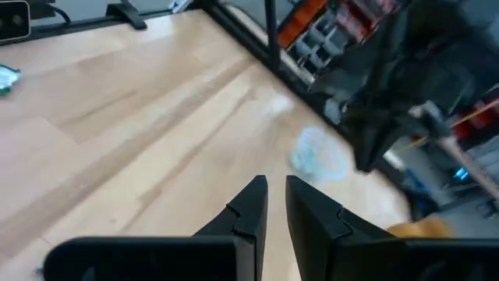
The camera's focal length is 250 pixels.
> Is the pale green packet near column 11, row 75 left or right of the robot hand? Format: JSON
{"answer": "left"}
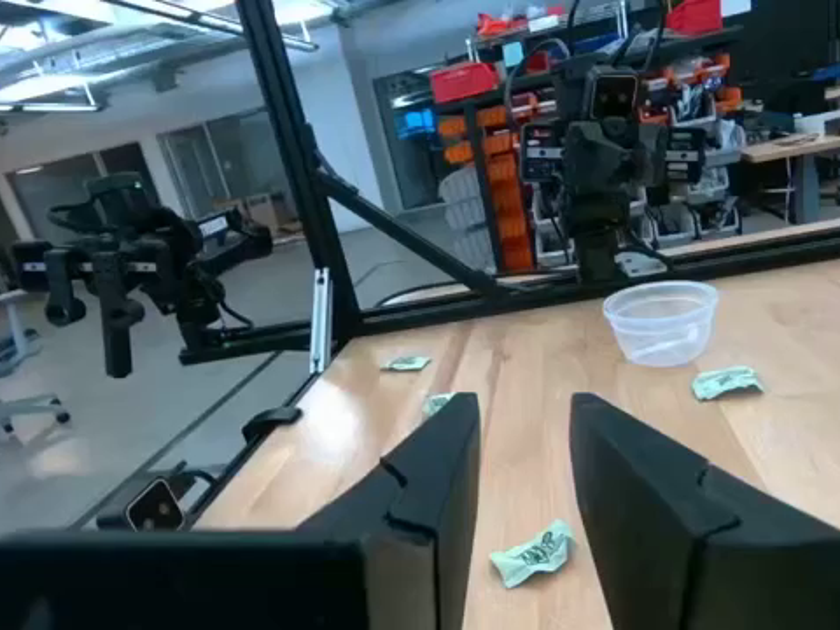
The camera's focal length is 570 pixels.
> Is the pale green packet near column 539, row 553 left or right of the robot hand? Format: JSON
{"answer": "right"}
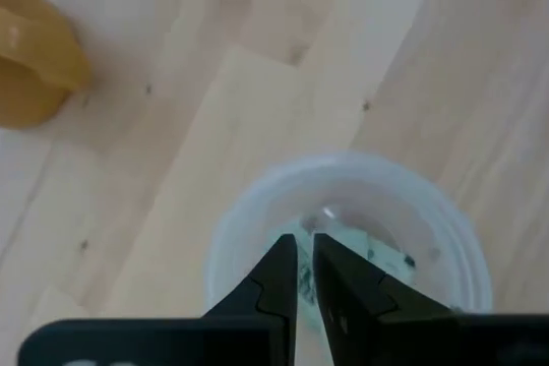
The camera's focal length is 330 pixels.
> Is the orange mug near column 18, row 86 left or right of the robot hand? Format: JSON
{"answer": "left"}
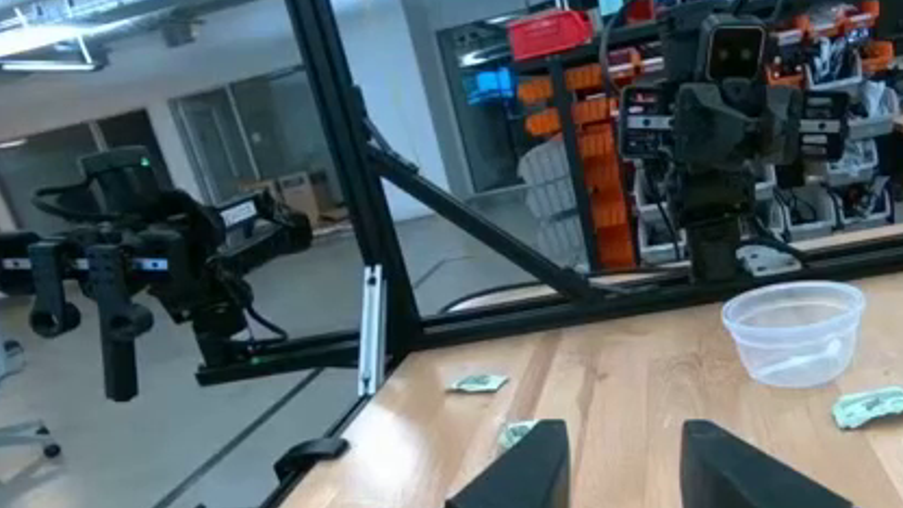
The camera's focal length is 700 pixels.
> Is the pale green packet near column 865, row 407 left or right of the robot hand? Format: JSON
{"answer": "right"}
